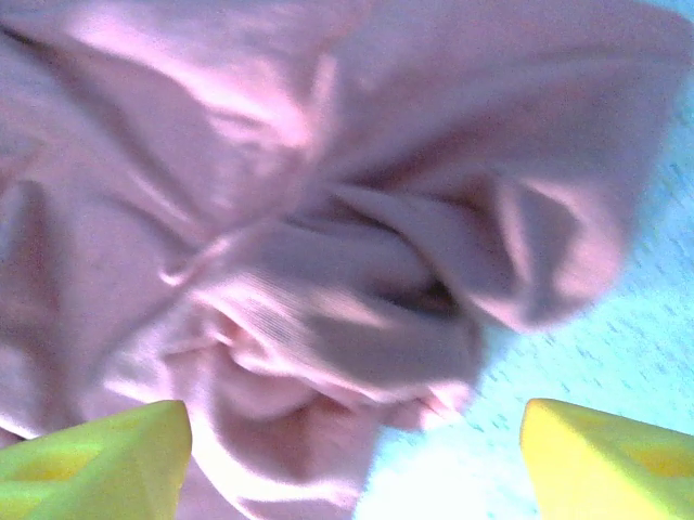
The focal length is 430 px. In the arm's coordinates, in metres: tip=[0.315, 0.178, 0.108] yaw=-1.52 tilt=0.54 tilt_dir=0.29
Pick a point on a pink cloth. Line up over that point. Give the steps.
Pink cloth: pixel (273, 206)
Where the gripper would land: (373, 382)
Error right in the picture ≈ -0.051 m
Error up in the picture ≈ 0.070 m
Picture right, in the arm's axes = (cos(yaw), sin(yaw)) = (cos(-1.52), sin(-1.52)) = (0.051, -0.999)
Picture up, in the arm's axes = (-sin(yaw), cos(yaw)) = (0.999, 0.051)
Move = error right * picture right + error up * picture up = -0.051 * (0.051, -0.999) + 0.070 * (0.999, 0.051) = (0.067, 0.055) m
Goal = tip + move = (0.315, 0.178) + (0.067, 0.055) = (0.382, 0.233) m
Distance to move = sqrt(0.067^2 + 0.055^2) = 0.087 m
Lined up before moving (within 0.02 m)? 0.087 >= 0.02, so no
